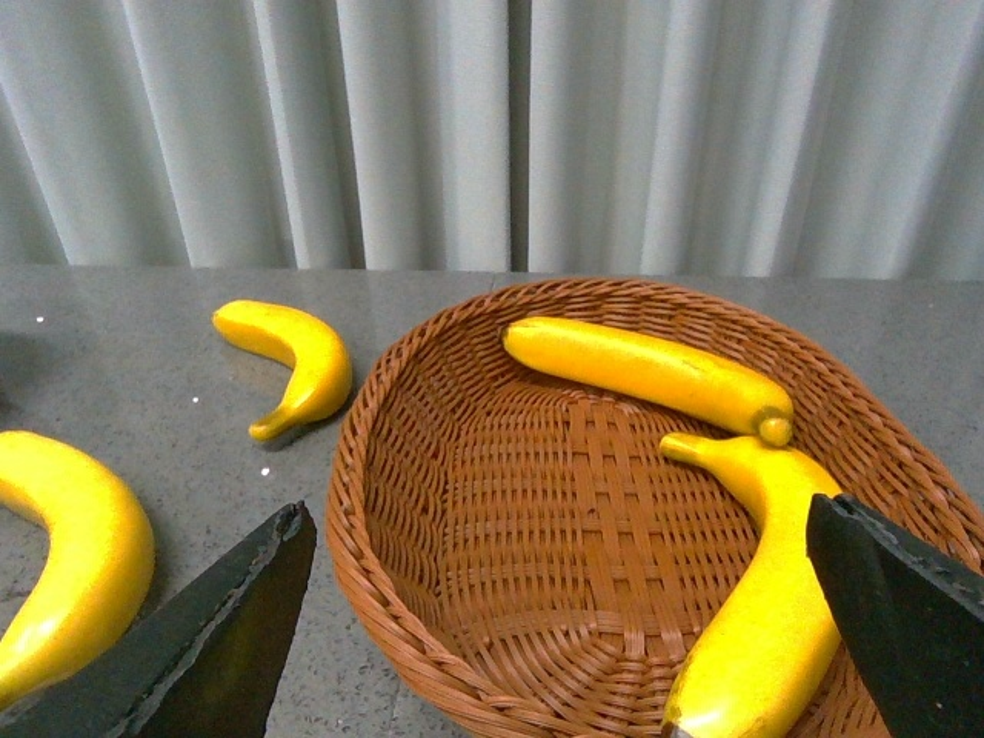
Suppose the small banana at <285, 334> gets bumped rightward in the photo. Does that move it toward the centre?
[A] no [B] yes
[B] yes
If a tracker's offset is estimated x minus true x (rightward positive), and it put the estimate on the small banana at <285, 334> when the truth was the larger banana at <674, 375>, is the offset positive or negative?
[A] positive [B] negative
[B] negative
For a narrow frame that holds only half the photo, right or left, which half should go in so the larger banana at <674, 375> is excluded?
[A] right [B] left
[B] left
